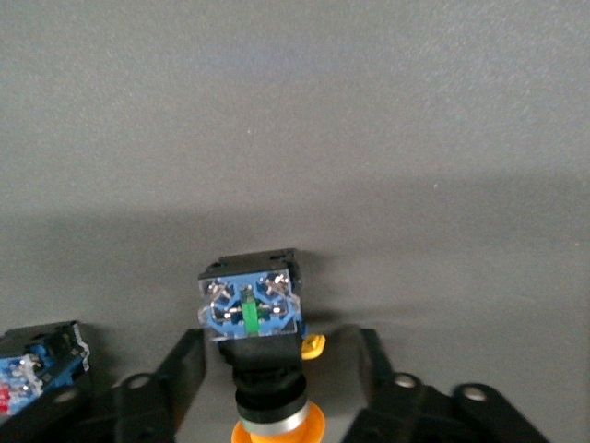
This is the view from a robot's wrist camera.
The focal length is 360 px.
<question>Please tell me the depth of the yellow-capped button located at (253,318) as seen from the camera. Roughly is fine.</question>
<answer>Depth: 13 centimeters.</answer>
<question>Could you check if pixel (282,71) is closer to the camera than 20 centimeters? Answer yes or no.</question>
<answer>Yes</answer>
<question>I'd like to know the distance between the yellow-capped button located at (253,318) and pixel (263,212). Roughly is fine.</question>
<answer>My estimate is 4 centimeters.</answer>
